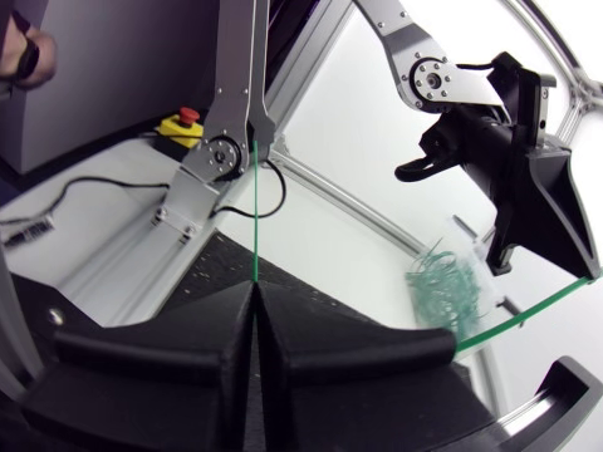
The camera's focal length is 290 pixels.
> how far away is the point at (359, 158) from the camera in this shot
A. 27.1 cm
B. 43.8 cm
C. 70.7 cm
C.
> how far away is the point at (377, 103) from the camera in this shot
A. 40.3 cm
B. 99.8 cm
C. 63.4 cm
C.
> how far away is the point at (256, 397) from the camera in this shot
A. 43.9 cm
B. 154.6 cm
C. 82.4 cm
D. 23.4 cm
D.
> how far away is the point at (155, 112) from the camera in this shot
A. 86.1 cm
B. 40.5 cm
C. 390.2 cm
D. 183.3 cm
D.
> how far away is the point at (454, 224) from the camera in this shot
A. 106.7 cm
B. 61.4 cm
B.
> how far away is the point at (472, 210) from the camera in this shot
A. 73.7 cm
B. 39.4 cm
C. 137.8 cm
A.
